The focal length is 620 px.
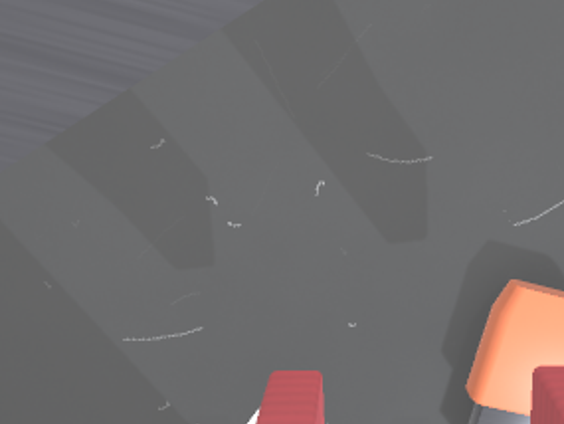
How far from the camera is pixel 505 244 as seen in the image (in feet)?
0.392

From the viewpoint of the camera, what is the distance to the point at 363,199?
11.9 centimetres

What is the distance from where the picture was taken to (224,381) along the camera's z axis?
0.420ft

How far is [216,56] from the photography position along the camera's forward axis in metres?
0.116

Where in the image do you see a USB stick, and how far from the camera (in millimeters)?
(509, 359), 116 millimeters
